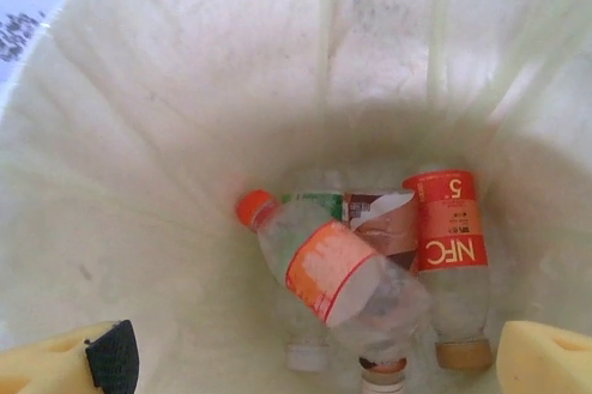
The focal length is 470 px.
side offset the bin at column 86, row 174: Left by 99 millimetres
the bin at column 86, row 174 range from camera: 203 millimetres
